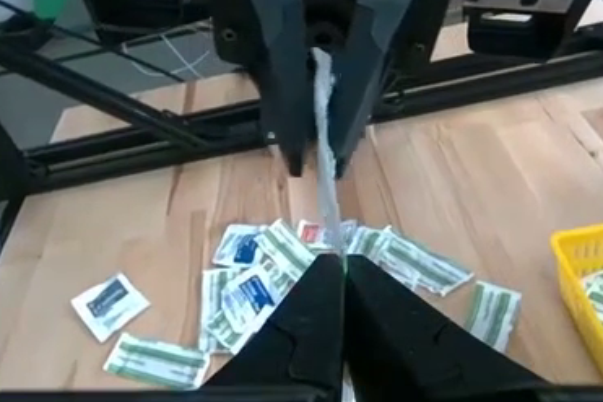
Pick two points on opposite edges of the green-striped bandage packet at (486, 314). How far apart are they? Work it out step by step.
Actual span: about 3.1 cm
Edge pixels: (470, 310), (513, 323)
Apparent span = sqrt((513 - 470)^2 + (323 - 310)^2) = 45 px
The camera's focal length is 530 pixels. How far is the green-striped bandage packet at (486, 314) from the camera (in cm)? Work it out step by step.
Distance from the camera = focal length * actual span / apparent span = 530 * 3.1 / 45 = 36.5 cm
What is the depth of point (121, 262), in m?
0.506
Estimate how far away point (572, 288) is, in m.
0.344
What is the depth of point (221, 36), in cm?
18.6
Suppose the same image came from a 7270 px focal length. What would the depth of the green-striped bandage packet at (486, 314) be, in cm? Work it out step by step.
Distance from the camera = focal length * actual span / apparent span = 7270 * 3.1 / 45 = 500.8 cm
